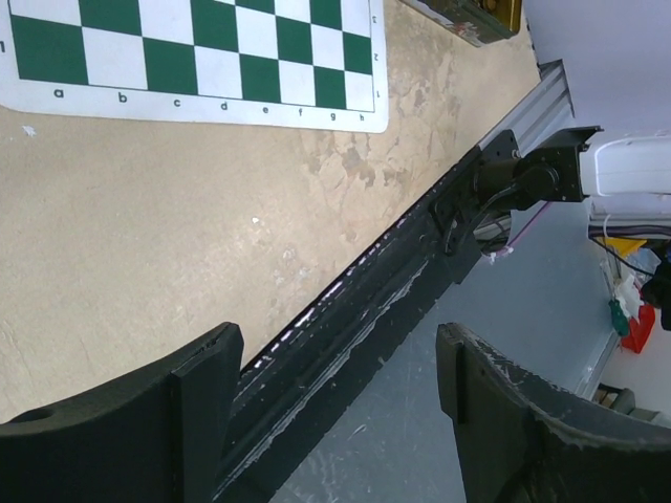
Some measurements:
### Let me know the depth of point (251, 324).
0.396 m from the camera.

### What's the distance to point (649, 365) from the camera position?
2.582 m, roughly.

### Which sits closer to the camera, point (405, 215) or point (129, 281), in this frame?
Looks like point (129, 281).

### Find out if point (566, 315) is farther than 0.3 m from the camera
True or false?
True.

